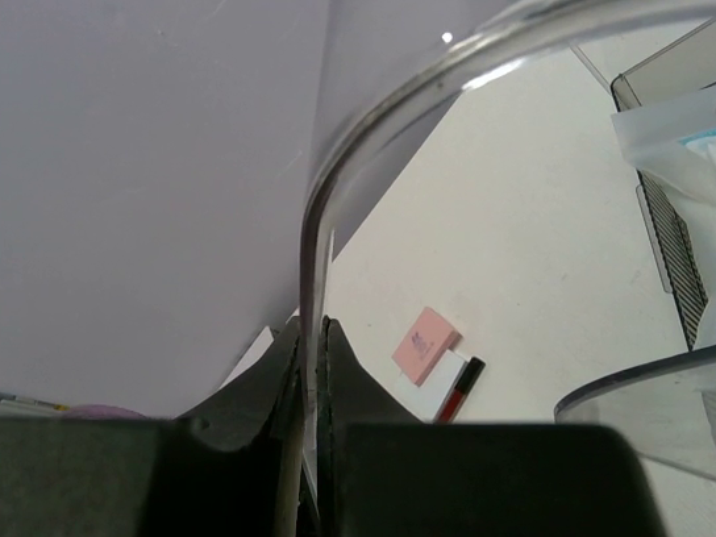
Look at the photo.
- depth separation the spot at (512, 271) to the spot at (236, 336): 0.32 metres
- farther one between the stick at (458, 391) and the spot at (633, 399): the stick at (458, 391)
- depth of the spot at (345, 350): 0.11 metres
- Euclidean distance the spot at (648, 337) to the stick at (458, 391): 0.18 metres
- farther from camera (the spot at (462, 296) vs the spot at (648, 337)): the spot at (462, 296)
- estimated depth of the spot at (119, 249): 0.70 metres
